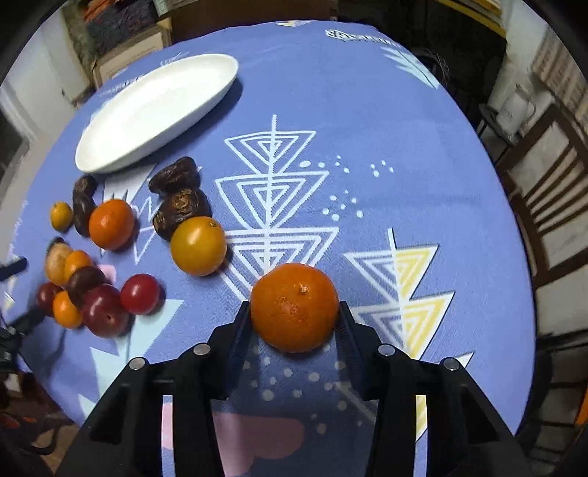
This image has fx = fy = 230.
Find the true width of the orange mandarin. Reply in plain English.

My estimate is 4.2 cm.

Pick the farther one: the white plate or the orange mandarin. Reply in plain English.

The white plate is the more distant one.

what is distance between the white plate seen at x=110, y=161 and the orange mandarin seen at x=294, y=306
Reply in plain English.

I'd say 21.8 cm.

Camera-to-blue-clothed worktop range? Reply in plain English.

It's about 20.0 cm away.

